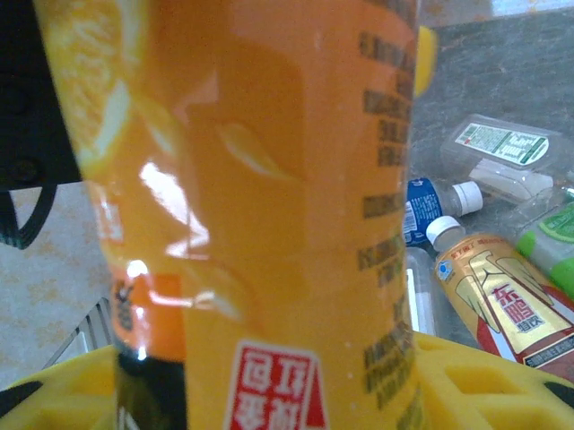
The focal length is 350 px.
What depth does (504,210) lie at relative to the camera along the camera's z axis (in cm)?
33.8

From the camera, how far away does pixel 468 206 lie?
0.339m

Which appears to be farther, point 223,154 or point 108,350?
point 108,350

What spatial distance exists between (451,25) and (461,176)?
12.14 inches

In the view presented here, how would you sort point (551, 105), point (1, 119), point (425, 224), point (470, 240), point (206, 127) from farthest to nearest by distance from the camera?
point (551, 105), point (425, 224), point (470, 240), point (1, 119), point (206, 127)

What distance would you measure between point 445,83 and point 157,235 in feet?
1.714

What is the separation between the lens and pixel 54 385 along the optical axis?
63mm

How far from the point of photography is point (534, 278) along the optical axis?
24.0 centimetres

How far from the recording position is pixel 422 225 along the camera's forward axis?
1.079 ft

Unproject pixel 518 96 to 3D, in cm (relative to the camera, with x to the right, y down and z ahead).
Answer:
(26.4, -13.4, 40.2)

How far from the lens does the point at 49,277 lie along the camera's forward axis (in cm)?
63.3

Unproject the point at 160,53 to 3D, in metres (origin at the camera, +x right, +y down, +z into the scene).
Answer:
(-0.018, -0.023, 0.049)

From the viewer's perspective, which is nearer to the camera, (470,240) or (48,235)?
(470,240)

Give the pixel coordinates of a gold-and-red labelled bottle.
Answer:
(502, 296)

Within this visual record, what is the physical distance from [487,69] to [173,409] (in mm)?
532

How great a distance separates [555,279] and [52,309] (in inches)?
30.21

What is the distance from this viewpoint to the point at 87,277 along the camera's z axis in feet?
2.209

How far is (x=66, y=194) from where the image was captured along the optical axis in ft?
1.993
